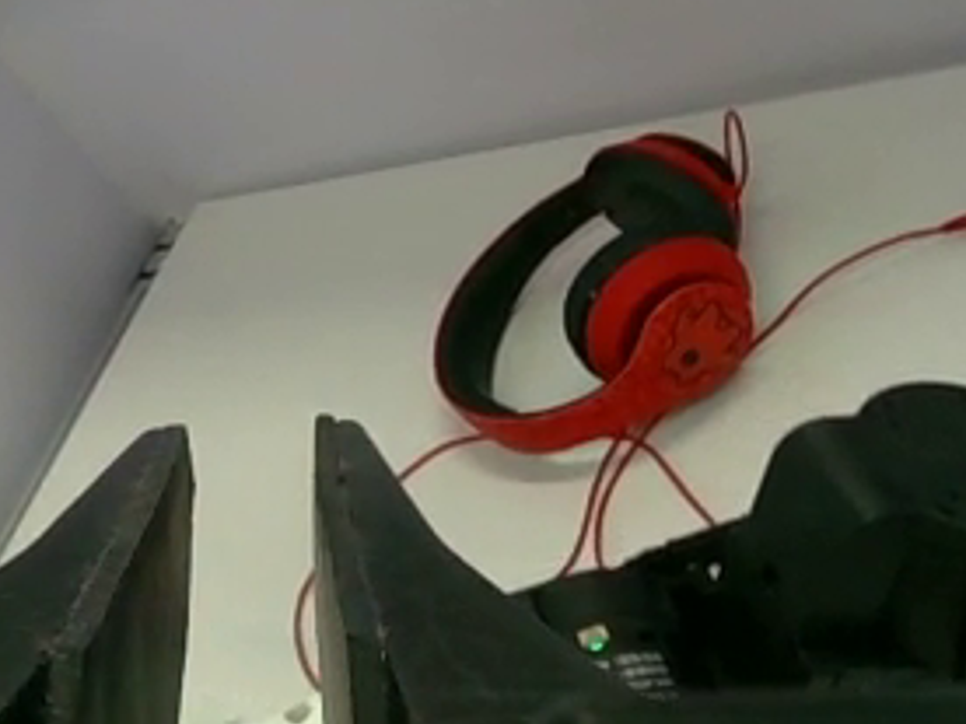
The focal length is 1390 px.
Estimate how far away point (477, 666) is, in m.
0.082
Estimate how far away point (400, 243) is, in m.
0.917
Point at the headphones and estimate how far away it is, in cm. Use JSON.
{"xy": [663, 295], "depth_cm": 64.4}
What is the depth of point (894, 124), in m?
0.725
